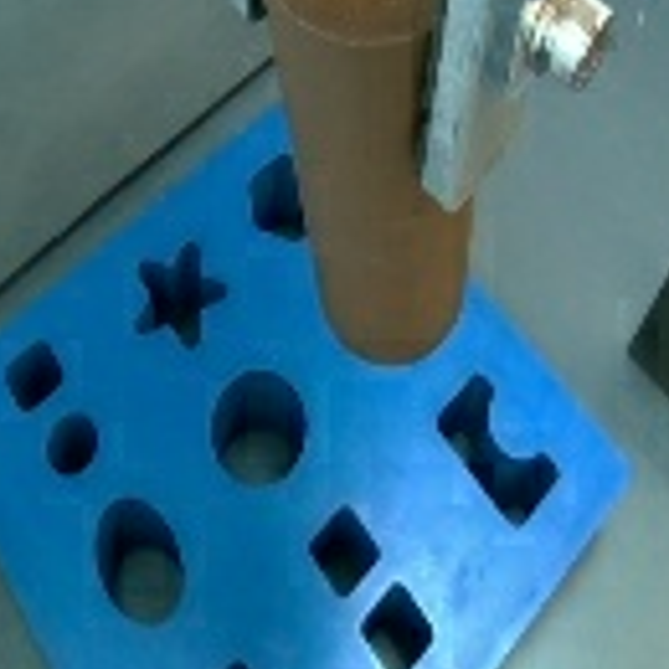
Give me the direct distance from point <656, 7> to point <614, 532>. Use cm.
Estimated: 30 cm.
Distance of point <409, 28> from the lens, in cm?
12 cm from the camera.
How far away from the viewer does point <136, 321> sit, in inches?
Maybe 15 in.
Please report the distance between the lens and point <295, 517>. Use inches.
Looks like 14 in.
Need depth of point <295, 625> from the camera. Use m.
Looks like 0.34 m.
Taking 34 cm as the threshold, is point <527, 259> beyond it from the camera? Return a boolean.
true
